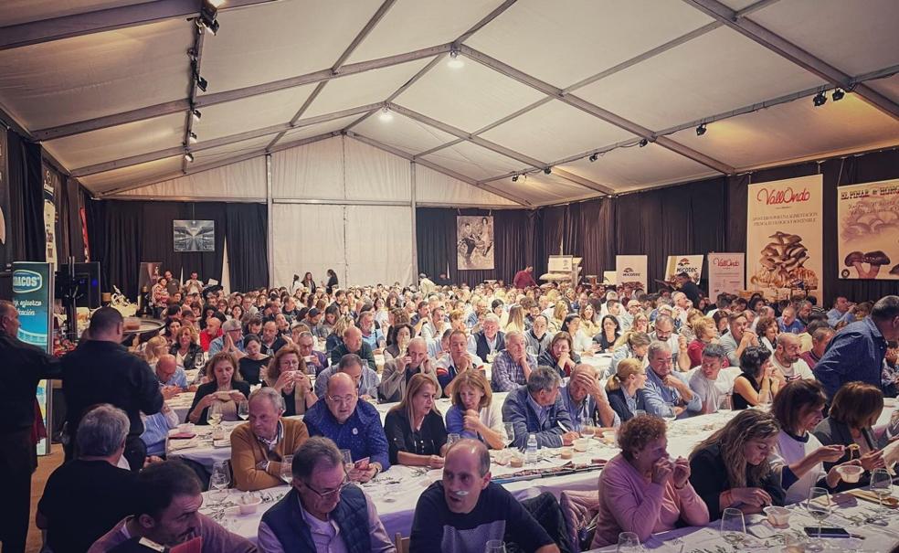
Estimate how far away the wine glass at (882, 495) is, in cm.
290.4
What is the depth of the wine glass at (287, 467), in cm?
300.9
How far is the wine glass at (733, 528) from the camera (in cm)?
263.9
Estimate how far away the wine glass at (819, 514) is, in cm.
279.7
